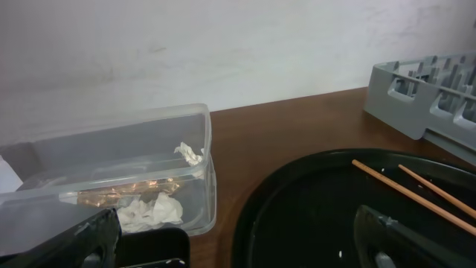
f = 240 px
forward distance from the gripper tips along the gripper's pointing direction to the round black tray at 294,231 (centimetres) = 13.9
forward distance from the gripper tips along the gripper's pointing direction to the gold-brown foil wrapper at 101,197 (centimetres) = 18.9
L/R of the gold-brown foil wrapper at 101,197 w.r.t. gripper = left
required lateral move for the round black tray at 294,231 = right
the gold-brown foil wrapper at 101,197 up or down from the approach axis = down
